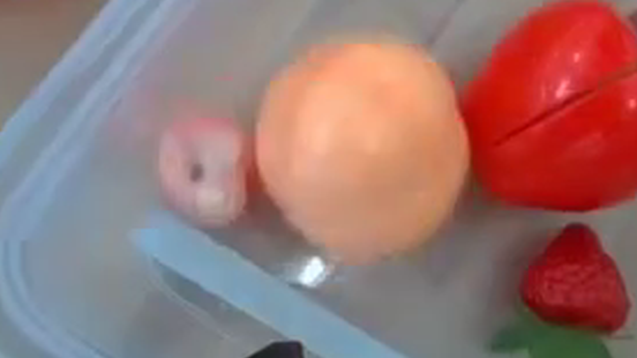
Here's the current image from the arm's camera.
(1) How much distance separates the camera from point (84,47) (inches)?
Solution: Point (84,47) sits about 5.4 in away.
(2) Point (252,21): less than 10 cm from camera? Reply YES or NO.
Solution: NO
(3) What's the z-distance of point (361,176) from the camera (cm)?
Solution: It's about 17.4 cm away.
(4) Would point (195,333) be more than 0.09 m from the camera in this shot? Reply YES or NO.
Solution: YES
